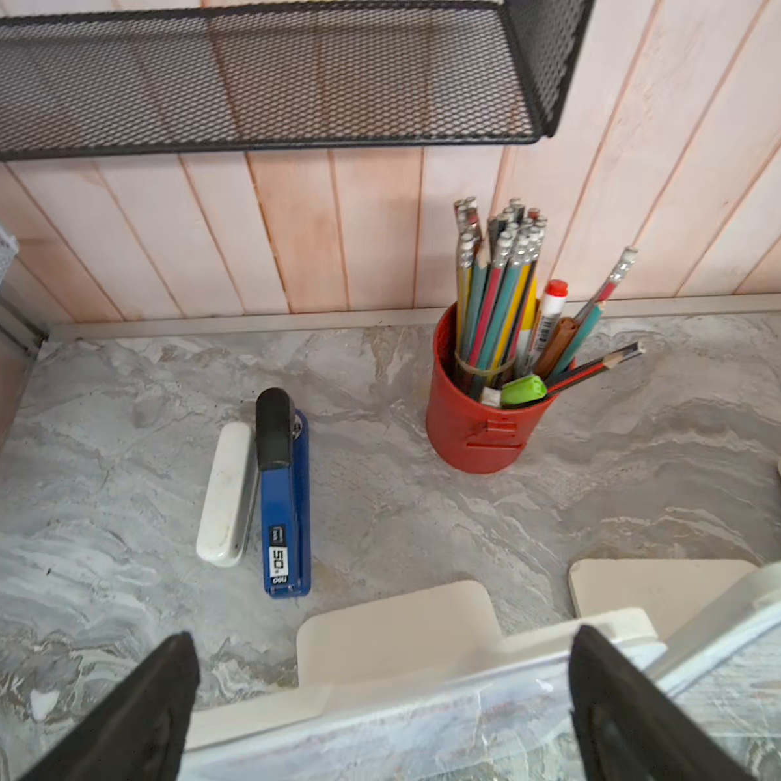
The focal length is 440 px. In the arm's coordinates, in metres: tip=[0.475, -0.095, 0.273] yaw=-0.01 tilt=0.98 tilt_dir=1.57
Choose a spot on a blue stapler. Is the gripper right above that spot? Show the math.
Blue stapler: at (286, 500)
Where the gripper would land: (392, 657)
Gap right in the picture ≈ -0.077 m
Gap up in the picture ≈ 0.095 m
Picture right, in the arm's axes = (cos(yaw), sin(yaw)) = (cos(-0.01), sin(-0.01)) = (1.000, -0.010)
Picture up, in the arm's axes = (-sin(yaw), cos(yaw)) = (0.010, 1.000)
Move = gap right × picture right + gap up × picture up = -0.077 × (1.000, -0.010) + 0.095 × (0.010, 1.000) = (-0.076, 0.096) m
New position = tip + move = (0.475, -0.095) + (-0.076, 0.096) = (0.399, 0.001) m
Length of the move = √((-0.076)² + 0.096²) = 0.122 m
Lined up (within 0.02 m)? 0.122 ≥ 0.02, so no
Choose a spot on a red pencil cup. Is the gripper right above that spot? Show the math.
Red pencil cup: at (484, 427)
Where the gripper would land: (392, 657)
Gap right in the picture ≈ 0.065 m
Gap up in the picture ≈ 0.125 m
Picture right, in the arm's axes = (cos(yaw), sin(yaw)) = (cos(-0.01), sin(-0.01)) = (1.000, -0.010)
Picture up, in the arm's axes = (-sin(yaw), cos(yaw)) = (0.010, 1.000)
Move = gap right × picture right + gap up × picture up = 0.065 × (1.000, -0.010) + 0.125 × (0.010, 1.000) = (0.066, 0.124) m
New position = tip + move = (0.475, -0.095) + (0.066, 0.124) = (0.541, 0.029) m
Length of the move = √(0.066² + 0.124²) = 0.140 m
Lined up (within 0.02 m)? 0.140 ≥ 0.02, so no
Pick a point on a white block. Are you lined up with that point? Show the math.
White block: at (227, 503)
Where the gripper would land: (392, 657)
Gap right in the picture ≈ -0.123 m
Gap up in the picture ≈ 0.096 m
Picture right, in the arm's axes = (cos(yaw), sin(yaw)) = (cos(-0.01), sin(-0.01)) = (1.000, -0.010)
Picture up, in the arm's axes = (-sin(yaw), cos(yaw)) = (0.010, 1.000)
Move = gap right × picture right + gap up × picture up = -0.123 × (1.000, -0.010) + 0.096 × (0.010, 1.000) = (-0.122, 0.097) m
New position = tip + move = (0.475, -0.095) + (-0.122, 0.097) = (0.353, 0.002) m
Length of the move = √((-0.122)² + 0.097²) = 0.156 m
Lined up (within 0.02 m)? 0.156 ≥ 0.02, so no
